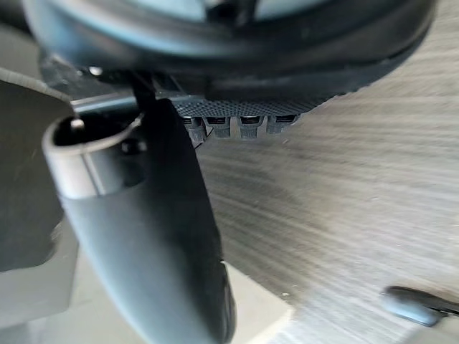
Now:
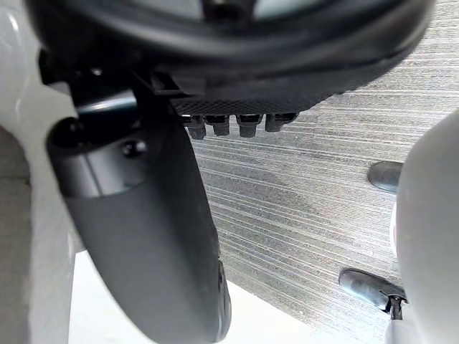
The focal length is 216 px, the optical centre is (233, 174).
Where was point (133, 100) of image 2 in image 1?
on the gripper
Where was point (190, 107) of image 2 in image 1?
on the gripper
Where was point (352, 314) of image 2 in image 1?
[329, 297]
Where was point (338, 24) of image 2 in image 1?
on the gripper
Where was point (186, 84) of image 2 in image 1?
on the gripper
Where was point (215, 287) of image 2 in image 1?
on the gripper
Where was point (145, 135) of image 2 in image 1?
on the gripper
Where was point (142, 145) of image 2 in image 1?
on the gripper
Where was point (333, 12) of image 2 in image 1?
on the gripper
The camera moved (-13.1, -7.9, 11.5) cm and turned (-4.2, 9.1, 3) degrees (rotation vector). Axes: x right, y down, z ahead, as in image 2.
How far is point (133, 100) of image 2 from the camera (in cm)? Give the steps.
Same point in image 1: it moves with the camera, so can't triangulate
Depth by eye ≈ 4.8 cm
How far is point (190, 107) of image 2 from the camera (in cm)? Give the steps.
Same point in image 1: it moves with the camera, so can't triangulate
Depth by eye ≈ 7.4 cm
